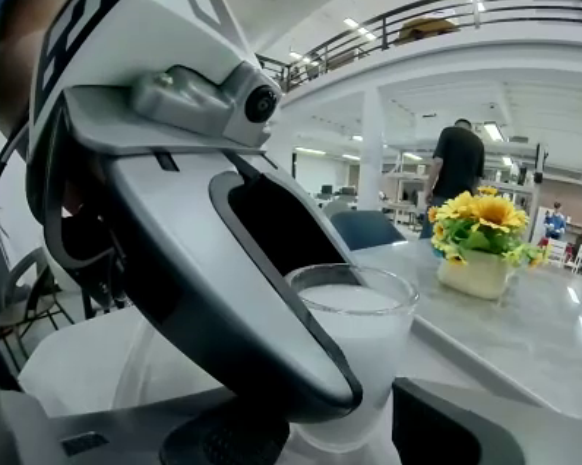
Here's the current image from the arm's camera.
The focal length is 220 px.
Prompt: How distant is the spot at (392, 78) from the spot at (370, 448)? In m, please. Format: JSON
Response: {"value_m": 3.36}

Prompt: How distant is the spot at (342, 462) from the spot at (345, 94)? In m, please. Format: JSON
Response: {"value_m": 3.82}

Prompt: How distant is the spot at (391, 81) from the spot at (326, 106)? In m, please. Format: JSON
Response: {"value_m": 1.44}

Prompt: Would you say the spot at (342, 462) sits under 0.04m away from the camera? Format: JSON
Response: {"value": false}

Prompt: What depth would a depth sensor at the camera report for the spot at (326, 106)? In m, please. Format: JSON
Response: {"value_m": 3.70}

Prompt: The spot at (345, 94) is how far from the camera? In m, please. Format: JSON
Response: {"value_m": 3.08}

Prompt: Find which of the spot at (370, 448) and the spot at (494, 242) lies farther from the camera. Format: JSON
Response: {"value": "spot at (494, 242)"}

